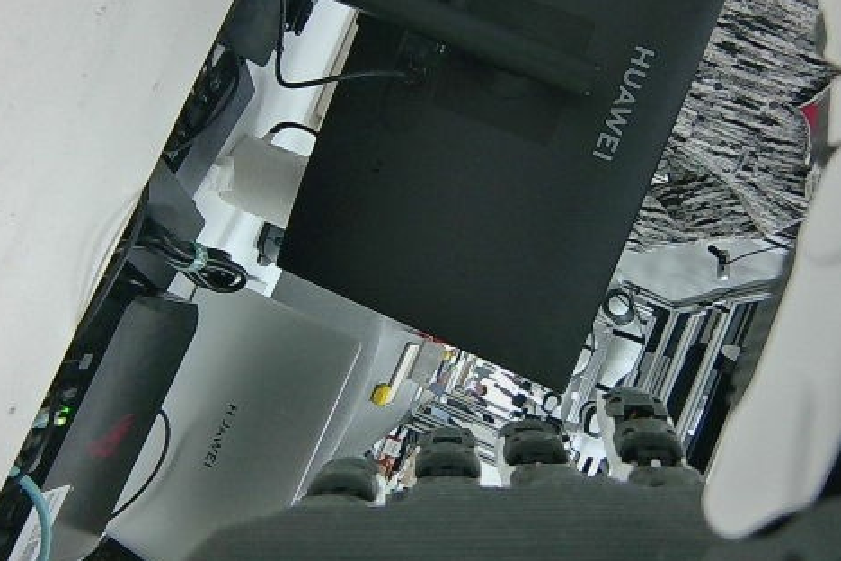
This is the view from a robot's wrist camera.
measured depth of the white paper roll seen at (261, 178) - 35.5 in.
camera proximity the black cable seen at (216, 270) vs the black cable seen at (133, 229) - The black cable seen at (133, 229).
